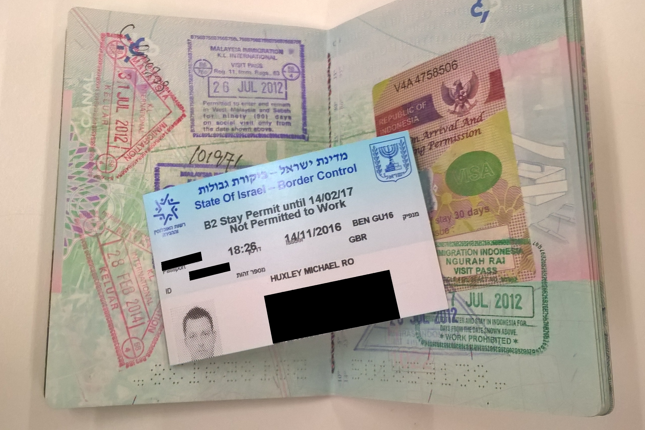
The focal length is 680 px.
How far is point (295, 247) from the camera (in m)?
0.203
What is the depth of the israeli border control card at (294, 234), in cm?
20.4
